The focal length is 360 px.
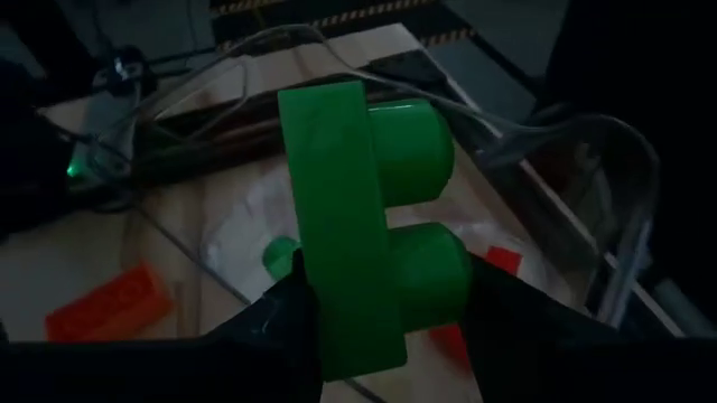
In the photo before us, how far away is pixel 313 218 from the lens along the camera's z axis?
81mm

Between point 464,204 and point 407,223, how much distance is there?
0.157ft

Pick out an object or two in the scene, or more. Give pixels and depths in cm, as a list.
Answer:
- green two-stud block (359,213): 8.1 cm

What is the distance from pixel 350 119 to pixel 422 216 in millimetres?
206

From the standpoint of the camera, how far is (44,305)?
255mm

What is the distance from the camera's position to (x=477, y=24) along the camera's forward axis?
2058mm

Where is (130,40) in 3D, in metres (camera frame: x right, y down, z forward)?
(-1.402, -0.977, 2.176)

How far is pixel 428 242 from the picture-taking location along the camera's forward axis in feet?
0.298

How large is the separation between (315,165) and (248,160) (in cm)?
26.7

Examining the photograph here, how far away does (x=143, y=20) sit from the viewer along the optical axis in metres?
2.326

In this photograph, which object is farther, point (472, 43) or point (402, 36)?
point (472, 43)

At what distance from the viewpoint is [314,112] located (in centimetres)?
8.1

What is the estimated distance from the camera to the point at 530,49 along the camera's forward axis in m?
1.856

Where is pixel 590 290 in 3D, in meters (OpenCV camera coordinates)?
(0.141, 0.054, 0.221)

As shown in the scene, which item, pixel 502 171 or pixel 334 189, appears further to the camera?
pixel 502 171

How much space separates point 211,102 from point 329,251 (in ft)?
1.177

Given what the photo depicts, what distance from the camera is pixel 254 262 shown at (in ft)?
0.870
